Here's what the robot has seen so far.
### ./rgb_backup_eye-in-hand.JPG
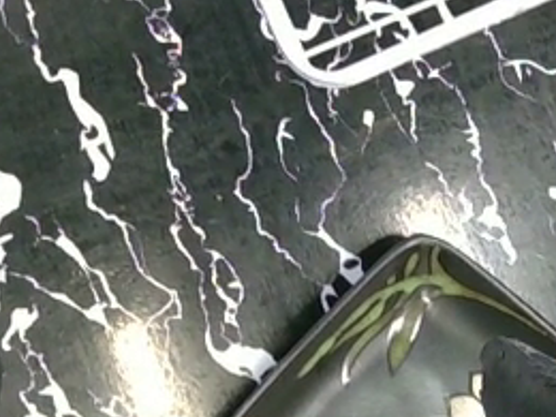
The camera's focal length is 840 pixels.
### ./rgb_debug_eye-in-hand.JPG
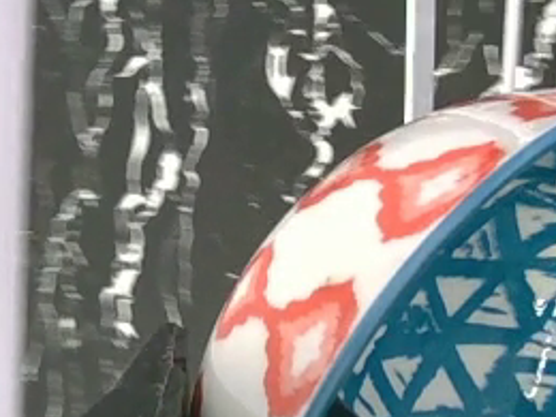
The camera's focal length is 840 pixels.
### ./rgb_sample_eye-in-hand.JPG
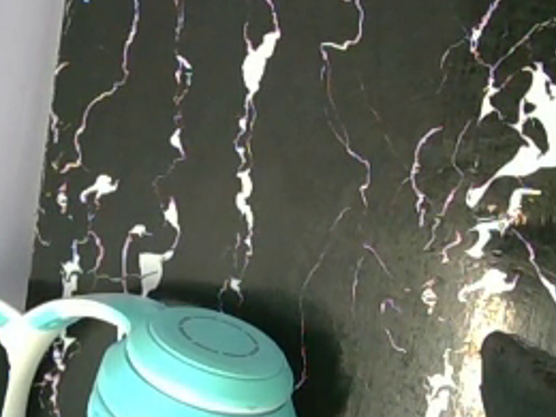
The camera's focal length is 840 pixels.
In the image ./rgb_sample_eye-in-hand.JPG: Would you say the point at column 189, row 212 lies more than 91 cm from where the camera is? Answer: No.
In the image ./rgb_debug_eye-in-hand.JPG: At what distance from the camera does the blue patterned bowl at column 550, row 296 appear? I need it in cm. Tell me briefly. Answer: Estimated at 16 cm.
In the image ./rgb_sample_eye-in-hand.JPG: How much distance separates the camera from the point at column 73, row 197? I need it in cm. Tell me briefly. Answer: Roughly 41 cm from the viewpoint.
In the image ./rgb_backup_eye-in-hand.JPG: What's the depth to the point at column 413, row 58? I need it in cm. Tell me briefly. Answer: It's roughly 38 cm from the lens.
